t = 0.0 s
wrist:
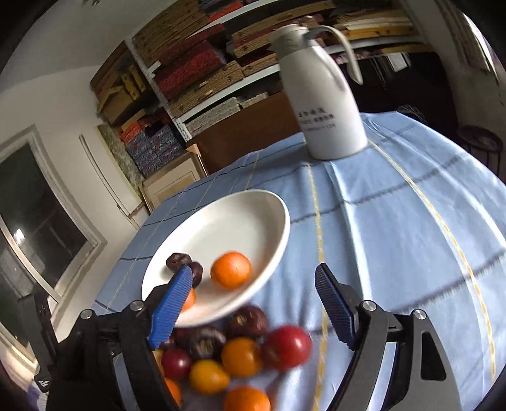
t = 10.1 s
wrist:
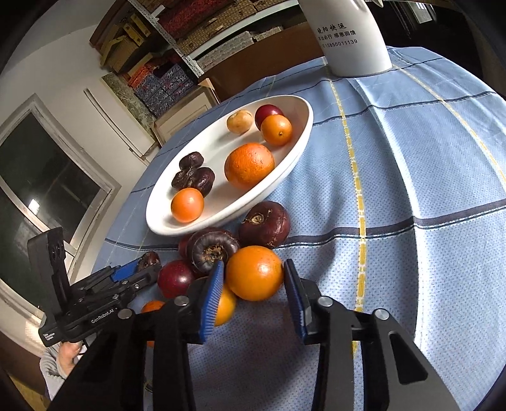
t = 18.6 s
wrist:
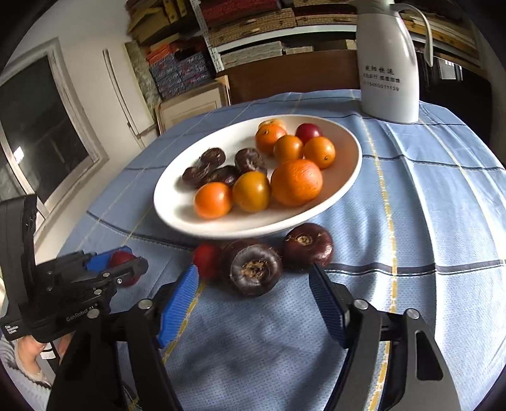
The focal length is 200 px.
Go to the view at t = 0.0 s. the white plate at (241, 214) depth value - 34.7 centimetres
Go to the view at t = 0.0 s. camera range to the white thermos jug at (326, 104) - 29.9 centimetres
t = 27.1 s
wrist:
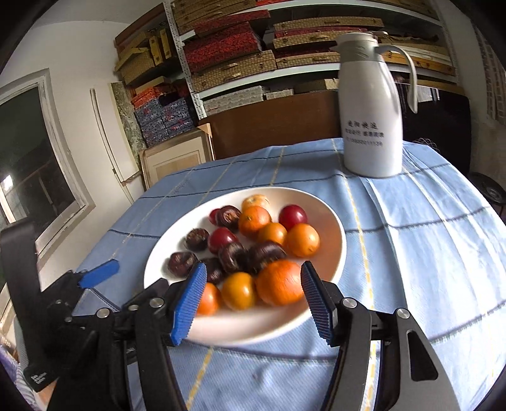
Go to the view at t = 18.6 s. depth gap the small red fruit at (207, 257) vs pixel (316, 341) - 4.4 centimetres
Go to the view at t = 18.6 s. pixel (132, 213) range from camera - 28.0 centimetres
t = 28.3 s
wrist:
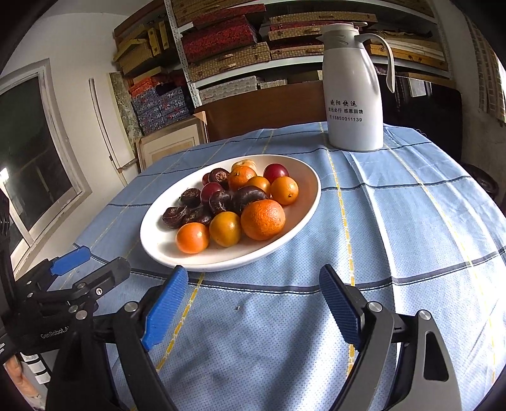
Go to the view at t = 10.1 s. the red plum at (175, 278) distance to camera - 13.8 centimetres
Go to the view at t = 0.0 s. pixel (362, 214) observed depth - 22.0 centimetres
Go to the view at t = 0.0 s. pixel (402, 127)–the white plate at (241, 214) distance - 40.3 centimetres
